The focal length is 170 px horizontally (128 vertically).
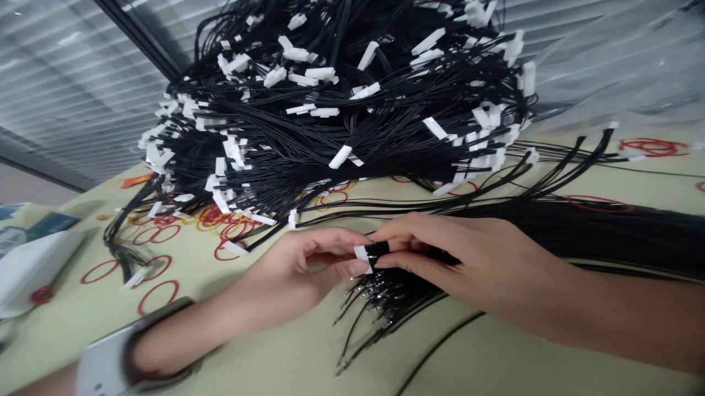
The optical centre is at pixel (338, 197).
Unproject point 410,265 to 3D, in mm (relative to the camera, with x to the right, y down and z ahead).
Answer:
(48, 60, 115)

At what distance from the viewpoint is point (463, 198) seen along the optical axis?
196 millimetres

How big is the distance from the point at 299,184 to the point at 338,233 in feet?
0.361

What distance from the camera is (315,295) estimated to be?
0.343ft

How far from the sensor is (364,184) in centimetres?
25.1

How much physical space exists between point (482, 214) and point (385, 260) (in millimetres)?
114

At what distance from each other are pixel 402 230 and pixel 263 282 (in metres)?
0.096

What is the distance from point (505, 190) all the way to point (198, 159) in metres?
0.424

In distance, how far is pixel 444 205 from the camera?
0.193 meters

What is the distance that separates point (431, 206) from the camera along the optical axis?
0.640 feet

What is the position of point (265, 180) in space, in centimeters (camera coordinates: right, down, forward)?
(-8.6, -2.6, 20.3)

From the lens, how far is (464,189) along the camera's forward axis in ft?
0.673

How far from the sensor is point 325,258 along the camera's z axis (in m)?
0.161

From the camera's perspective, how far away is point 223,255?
19.7 centimetres

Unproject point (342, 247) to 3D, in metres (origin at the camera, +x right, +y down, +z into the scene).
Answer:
(0.003, 0.060, 0.155)

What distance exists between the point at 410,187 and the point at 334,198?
10.2cm

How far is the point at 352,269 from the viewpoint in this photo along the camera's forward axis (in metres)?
0.130
